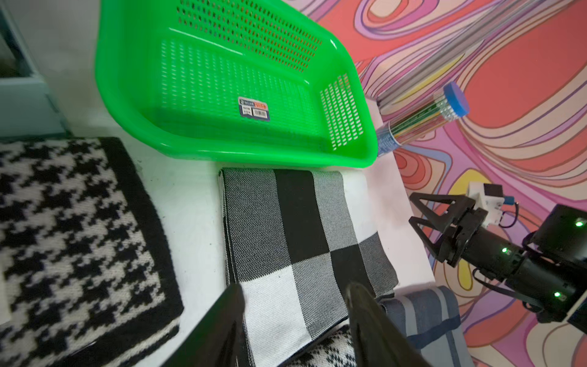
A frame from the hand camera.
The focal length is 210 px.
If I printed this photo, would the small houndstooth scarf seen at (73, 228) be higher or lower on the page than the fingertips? Higher
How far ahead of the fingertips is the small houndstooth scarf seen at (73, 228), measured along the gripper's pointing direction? 0.066 m
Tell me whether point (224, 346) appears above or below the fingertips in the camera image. Below
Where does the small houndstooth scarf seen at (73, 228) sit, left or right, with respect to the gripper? Left
